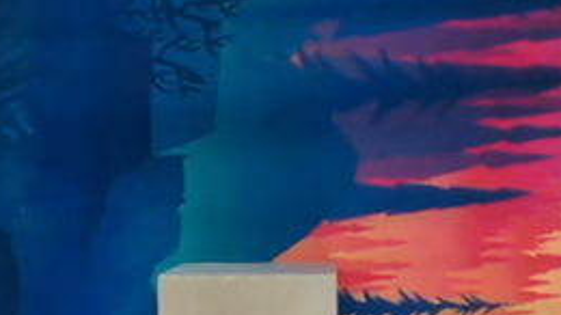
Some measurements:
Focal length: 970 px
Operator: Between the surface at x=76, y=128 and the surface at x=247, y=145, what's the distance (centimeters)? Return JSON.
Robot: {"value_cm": 6.7}
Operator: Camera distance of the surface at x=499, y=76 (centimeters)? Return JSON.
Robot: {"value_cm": 37.3}
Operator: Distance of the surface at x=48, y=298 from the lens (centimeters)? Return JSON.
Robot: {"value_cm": 37.6}
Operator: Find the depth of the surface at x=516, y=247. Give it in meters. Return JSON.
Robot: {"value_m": 0.370}
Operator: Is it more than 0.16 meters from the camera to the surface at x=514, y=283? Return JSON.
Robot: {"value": true}
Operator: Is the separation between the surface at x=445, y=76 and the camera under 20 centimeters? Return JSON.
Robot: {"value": false}
